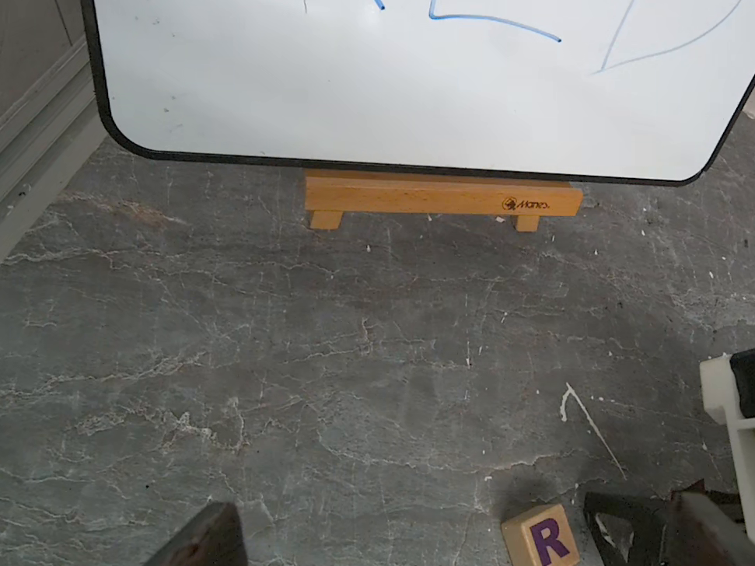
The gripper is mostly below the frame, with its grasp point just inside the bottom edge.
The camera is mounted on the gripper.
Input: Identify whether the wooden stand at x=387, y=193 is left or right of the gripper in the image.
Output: Left.
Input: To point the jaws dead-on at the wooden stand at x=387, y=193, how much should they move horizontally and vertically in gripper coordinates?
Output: Left: 1.6 in, down: 1.3 in.
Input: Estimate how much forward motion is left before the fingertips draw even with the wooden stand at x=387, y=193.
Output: 9.2 in.
